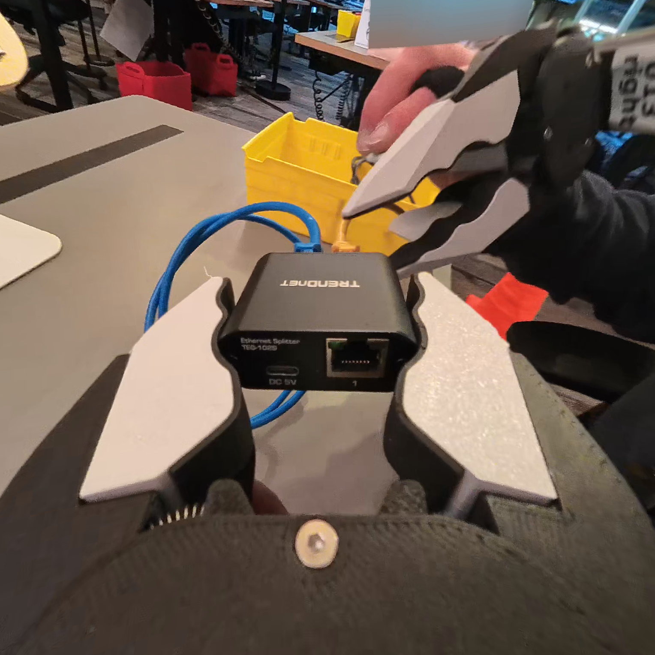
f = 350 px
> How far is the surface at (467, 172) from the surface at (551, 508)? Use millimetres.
190 millimetres
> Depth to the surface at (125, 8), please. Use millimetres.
2571 millimetres
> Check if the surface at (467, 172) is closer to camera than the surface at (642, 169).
yes
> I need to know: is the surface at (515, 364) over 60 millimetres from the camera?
yes
